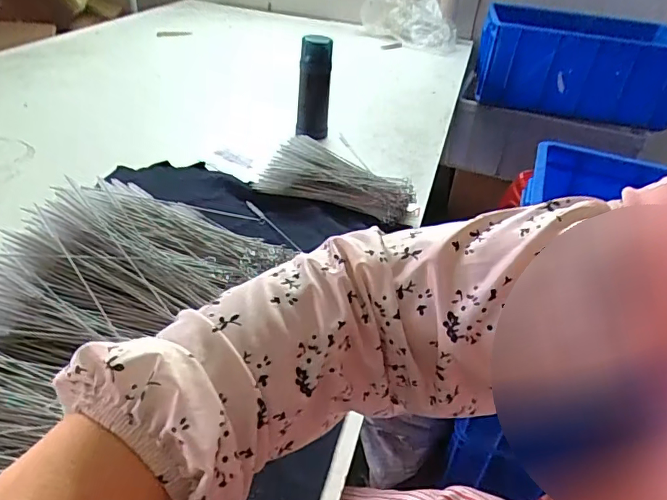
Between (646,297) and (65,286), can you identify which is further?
(65,286)

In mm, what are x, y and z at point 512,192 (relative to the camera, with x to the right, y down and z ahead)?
(547, -175, 1512)

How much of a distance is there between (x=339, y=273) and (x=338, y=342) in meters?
0.03

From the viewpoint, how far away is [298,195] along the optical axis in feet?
2.79

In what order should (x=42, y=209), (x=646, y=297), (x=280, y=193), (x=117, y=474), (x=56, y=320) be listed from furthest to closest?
(x=280, y=193), (x=42, y=209), (x=56, y=320), (x=646, y=297), (x=117, y=474)

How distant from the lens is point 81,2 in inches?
88.68

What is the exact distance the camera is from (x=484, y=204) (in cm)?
191.3

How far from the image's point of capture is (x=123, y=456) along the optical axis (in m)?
0.18

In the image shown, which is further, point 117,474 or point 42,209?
point 42,209

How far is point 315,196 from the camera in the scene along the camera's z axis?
848 millimetres

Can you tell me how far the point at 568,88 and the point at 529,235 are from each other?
1.41 meters

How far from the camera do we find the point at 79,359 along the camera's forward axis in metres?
0.21

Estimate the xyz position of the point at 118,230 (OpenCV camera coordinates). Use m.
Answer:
(-0.232, -0.021, 0.537)

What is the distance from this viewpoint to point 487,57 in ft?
4.88

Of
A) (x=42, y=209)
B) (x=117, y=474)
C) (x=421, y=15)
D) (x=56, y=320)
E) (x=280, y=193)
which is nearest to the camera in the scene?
(x=117, y=474)

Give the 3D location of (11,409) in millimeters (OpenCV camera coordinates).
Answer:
(-257, 128, 397)

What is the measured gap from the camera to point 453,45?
5.226 ft

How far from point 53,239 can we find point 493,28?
51.86 inches

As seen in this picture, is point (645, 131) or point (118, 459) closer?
point (118, 459)

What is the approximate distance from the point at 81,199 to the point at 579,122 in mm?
1410

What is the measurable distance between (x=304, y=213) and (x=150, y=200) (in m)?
0.27

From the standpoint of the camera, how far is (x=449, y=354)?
22.4cm

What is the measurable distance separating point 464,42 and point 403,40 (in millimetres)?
205
